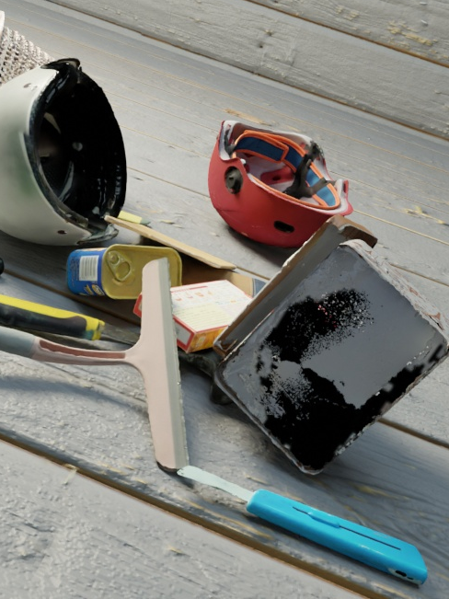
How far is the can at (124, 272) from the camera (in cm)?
92.4
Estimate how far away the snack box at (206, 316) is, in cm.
88.4
